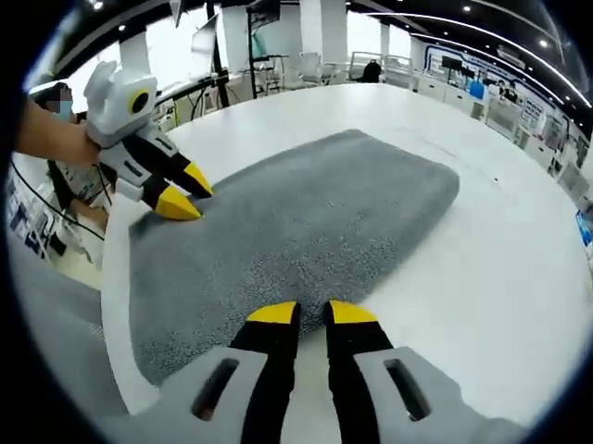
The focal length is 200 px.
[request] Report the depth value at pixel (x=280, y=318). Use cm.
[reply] In camera coordinates, pixel (x=280, y=318) has a depth of 8.9 centimeters.
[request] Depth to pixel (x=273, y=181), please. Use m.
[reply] In this image, the depth of pixel (x=273, y=181) is roughly 0.200 meters.
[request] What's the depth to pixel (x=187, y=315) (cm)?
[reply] Along the camera's viewing axis, pixel (x=187, y=315) is 10.8 centimeters out.
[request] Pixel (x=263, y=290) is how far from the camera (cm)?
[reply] Pixel (x=263, y=290) lies at roughly 12.4 centimeters from the camera.
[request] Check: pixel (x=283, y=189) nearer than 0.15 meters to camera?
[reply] no
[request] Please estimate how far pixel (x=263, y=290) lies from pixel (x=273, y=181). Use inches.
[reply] Going straight from pixel (x=263, y=290) to pixel (x=273, y=181) covers 4.5 inches.
